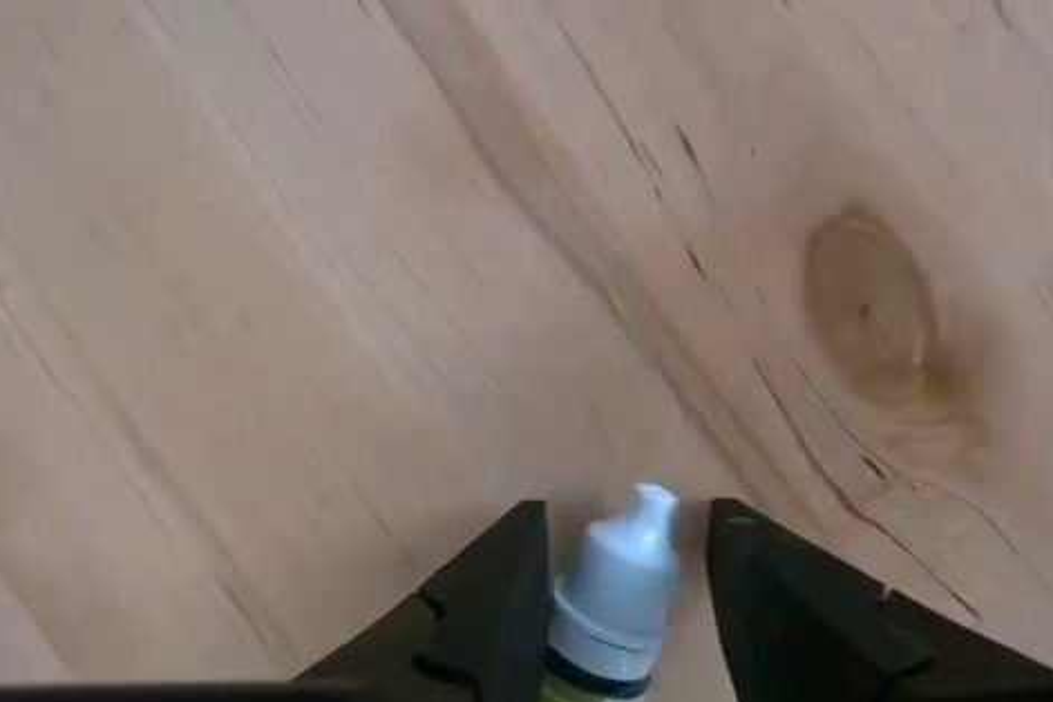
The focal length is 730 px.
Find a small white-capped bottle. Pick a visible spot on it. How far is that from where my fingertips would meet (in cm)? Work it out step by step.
Where the fingertips would meet: pixel (633, 529), depth ~ 10.9 cm
Small white-capped bottle: pixel (615, 589), depth ~ 8.8 cm
Forward = object depth - fingertip depth = 8.8 - 10.9 = -2.1 cm
Right of the fingertips ~ -0.4 cm
Down from the fingertips ~ 0.4 cm
Total distance = sqrt(forward**2 + right**2 + down**2) = sqrt((-2.1)**2 + (-0.4)**2 + 0.4**2) = 2.2 cm
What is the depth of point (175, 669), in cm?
11.5
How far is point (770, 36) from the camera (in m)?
0.082
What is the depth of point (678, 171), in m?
0.087
